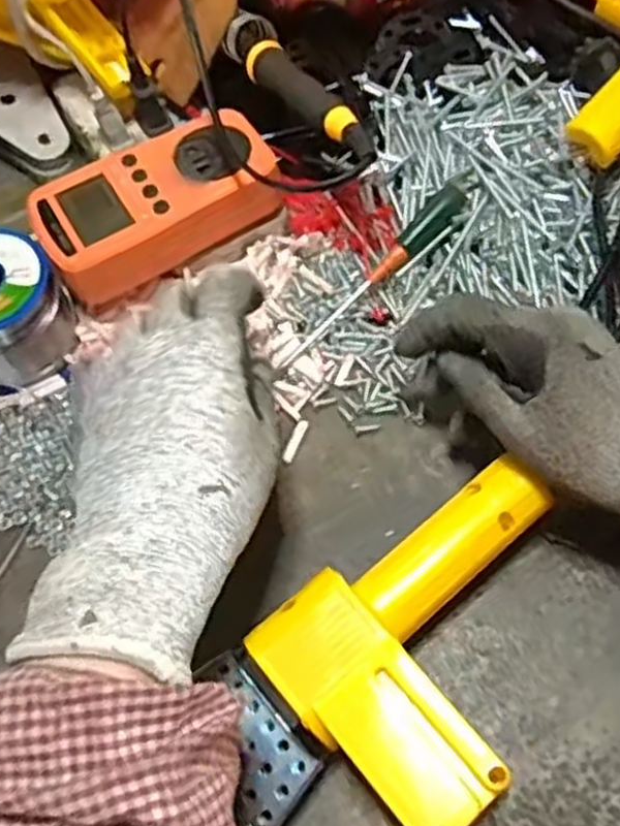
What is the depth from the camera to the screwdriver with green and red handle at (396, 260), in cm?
45.8
